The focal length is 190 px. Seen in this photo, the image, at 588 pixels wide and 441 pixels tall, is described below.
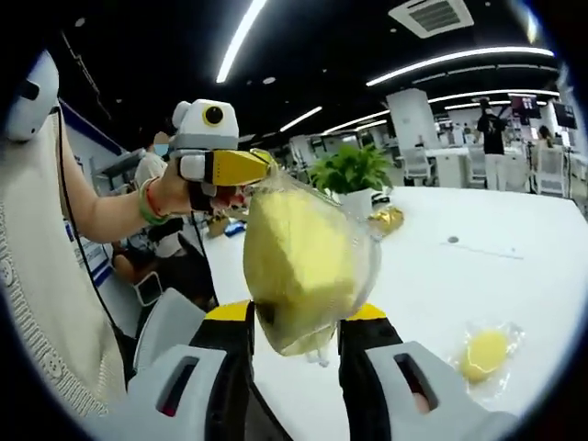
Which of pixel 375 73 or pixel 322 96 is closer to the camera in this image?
pixel 375 73

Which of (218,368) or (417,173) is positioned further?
(417,173)

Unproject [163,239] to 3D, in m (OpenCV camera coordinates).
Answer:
(-0.766, 0.127, 0.940)

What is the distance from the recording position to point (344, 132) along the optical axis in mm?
5074

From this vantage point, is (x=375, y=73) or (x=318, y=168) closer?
(x=318, y=168)

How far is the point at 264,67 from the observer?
2673mm

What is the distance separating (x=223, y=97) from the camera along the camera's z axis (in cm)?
325.6

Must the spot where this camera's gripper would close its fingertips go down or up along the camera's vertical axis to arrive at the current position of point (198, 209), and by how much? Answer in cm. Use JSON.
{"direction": "up", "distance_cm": 6.5}

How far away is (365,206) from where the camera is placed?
30.97 inches

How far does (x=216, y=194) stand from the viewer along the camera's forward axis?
0.653 feet

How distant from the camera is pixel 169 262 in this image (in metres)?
0.96

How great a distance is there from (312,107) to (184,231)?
196.75 inches

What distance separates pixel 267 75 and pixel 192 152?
152.65 inches

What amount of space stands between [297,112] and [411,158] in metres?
3.40

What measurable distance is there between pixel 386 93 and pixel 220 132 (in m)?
5.95

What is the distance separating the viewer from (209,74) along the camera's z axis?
7.383 feet

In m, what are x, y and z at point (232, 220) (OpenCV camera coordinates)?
(-0.437, 0.024, 1.310)

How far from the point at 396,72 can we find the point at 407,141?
2150 mm

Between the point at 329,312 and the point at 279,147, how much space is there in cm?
574.9

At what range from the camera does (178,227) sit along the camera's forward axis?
39.49 inches

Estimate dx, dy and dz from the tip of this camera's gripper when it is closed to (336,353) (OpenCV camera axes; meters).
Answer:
(0.059, 0.175, 0.137)

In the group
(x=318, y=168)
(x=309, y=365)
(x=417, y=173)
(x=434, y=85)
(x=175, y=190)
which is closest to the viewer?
(x=175, y=190)

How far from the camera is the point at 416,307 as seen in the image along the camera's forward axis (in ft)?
0.96

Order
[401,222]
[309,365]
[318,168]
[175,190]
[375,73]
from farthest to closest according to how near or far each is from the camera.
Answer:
[375,73] → [318,168] → [401,222] → [309,365] → [175,190]

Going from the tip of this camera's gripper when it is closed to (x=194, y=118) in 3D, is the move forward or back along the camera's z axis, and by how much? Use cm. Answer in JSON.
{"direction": "forward", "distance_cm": 5.1}

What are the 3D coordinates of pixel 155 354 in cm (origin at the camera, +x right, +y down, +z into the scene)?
(-20.0, 19.6, 16.9)

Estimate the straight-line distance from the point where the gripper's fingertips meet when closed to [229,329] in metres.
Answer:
0.07
